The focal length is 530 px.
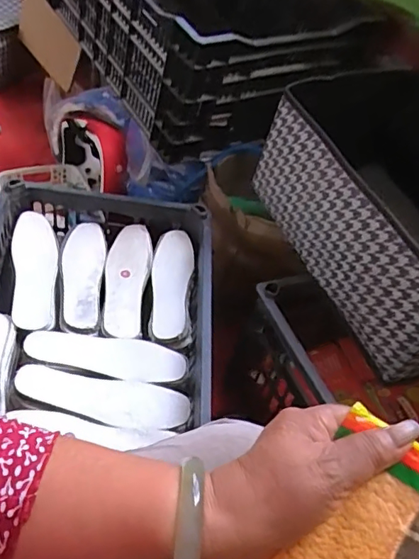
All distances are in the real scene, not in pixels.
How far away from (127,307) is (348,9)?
64.9cm

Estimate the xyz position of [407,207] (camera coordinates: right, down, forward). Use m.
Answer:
(0.352, -0.127, 1.019)

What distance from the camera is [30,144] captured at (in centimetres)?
143.3

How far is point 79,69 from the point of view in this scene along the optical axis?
126.5 cm

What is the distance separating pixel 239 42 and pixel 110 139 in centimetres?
48.7

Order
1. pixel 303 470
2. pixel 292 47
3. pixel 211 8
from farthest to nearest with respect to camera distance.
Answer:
pixel 211 8, pixel 292 47, pixel 303 470

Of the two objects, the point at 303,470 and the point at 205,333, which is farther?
the point at 205,333

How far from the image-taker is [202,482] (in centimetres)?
29.3

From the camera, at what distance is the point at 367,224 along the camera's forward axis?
2.297ft

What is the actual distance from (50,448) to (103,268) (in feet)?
1.878

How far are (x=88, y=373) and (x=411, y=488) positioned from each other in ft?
1.616

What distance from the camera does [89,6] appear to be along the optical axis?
3.446ft

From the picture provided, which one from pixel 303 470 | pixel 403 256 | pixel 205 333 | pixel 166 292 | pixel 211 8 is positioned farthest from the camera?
pixel 211 8

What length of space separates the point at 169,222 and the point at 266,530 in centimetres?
68.9

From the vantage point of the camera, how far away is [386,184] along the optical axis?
1.011 m

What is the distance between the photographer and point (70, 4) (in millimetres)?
1153

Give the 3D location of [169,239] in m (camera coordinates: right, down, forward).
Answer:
(-0.070, -0.067, 0.905)

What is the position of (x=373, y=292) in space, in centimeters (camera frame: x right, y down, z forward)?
(20.7, 1.9, 70.8)

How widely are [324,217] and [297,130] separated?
0.132m

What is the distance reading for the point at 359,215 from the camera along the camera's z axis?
0.711 m

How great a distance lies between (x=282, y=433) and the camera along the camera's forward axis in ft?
0.987

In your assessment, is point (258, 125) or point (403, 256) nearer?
point (403, 256)

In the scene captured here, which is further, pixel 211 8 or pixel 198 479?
pixel 211 8
